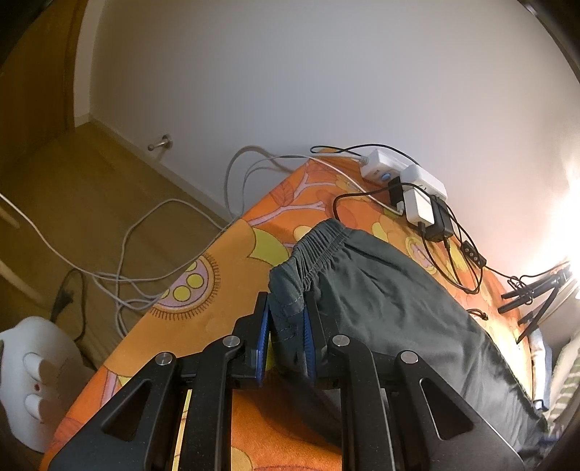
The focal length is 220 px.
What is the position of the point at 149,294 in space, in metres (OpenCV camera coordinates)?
(-0.306, 0.122, 0.420)

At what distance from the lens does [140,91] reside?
0.479 meters

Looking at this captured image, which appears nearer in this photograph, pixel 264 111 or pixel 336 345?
pixel 336 345

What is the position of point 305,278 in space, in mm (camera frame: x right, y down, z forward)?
(13, 26, 149)

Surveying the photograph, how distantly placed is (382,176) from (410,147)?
92mm

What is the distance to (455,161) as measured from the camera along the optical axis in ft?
0.939

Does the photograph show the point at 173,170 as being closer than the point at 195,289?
No

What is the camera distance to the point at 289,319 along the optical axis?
10.6cm

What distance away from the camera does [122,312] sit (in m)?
0.362

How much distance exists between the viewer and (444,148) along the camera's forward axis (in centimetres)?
28.5

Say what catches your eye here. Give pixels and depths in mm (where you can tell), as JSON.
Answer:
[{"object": "wooden floor", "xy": [90, 203]}, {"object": "orange floral tabletop", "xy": [218, 261], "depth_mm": 156}]

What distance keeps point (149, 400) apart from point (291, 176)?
259mm

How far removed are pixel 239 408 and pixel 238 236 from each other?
12.8cm

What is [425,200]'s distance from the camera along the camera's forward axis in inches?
10.60

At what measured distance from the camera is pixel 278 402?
0.342 feet

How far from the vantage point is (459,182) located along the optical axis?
30.2 centimetres

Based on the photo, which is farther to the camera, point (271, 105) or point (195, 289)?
point (271, 105)

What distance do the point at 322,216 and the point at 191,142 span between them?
48.7 centimetres
